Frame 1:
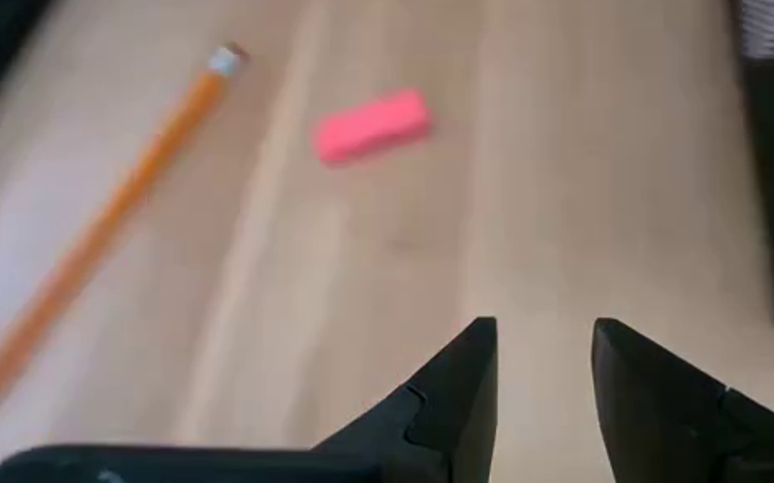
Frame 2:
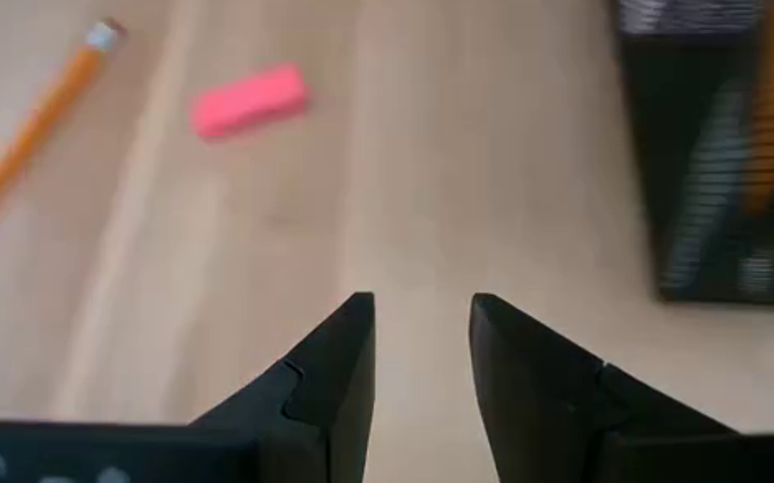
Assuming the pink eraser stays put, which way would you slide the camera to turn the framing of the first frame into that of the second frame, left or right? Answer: Right.
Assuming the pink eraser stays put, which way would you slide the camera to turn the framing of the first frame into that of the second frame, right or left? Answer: Right.
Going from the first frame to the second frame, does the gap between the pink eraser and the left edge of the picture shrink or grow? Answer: Shrink.
